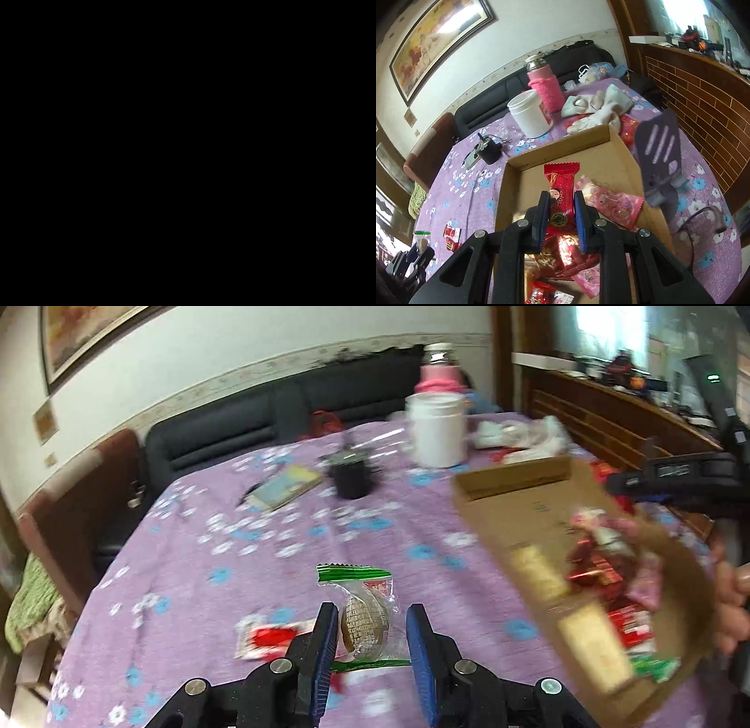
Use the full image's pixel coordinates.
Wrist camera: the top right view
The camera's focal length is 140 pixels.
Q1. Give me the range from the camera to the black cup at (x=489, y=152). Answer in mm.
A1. about 353 millimeters

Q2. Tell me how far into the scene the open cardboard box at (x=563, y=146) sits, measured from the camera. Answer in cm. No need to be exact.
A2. about 26 centimeters

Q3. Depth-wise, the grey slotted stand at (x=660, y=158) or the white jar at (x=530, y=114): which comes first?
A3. the grey slotted stand

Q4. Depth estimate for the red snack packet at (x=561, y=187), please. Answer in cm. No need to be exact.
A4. about 12 centimeters

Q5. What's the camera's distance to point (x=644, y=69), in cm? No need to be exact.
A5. about 90 centimeters

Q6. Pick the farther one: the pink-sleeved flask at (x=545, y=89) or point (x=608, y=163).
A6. the pink-sleeved flask at (x=545, y=89)

